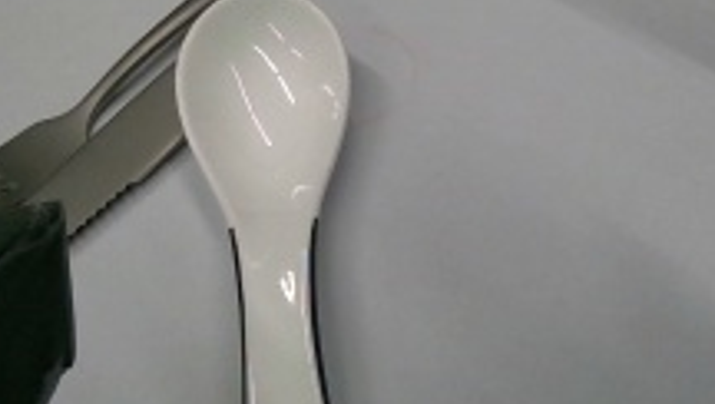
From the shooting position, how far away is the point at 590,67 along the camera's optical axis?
0.188 m

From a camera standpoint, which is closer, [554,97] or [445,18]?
[554,97]

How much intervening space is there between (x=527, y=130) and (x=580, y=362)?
60 mm

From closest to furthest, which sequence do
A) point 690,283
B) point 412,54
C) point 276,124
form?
point 690,283
point 276,124
point 412,54

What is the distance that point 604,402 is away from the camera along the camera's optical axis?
0.136m

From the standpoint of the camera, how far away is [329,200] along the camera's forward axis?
0.553 ft

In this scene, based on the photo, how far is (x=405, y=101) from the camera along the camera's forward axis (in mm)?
186

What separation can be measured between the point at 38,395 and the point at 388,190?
10.4cm

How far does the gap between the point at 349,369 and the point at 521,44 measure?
0.336ft

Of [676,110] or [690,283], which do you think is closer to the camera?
[690,283]

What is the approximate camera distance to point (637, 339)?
0.143m

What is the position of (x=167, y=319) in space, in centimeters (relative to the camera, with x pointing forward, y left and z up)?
(15.3, 4.0, -2.5)

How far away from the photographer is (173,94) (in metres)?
0.188

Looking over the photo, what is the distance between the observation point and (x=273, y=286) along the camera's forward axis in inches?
5.69

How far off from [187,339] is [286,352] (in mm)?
25

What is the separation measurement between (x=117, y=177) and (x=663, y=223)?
0.126 meters

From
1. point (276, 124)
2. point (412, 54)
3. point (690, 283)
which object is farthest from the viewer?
point (412, 54)

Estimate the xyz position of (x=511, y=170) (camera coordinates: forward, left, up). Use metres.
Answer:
(0.170, -0.036, 0.007)

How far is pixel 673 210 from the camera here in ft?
0.523

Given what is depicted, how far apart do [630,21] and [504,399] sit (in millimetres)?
115

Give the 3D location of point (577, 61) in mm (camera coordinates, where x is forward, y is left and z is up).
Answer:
(189, -58, 37)

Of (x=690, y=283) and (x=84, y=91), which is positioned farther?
(x=84, y=91)

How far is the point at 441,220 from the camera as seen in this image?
163 millimetres
